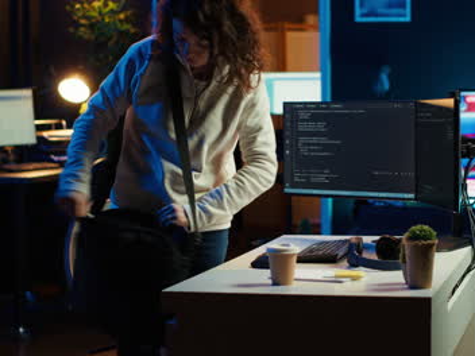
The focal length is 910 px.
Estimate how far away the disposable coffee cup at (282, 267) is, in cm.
215.4
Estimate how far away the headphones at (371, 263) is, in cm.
246.5
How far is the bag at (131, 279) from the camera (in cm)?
214.5
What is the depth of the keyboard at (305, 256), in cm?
256.6
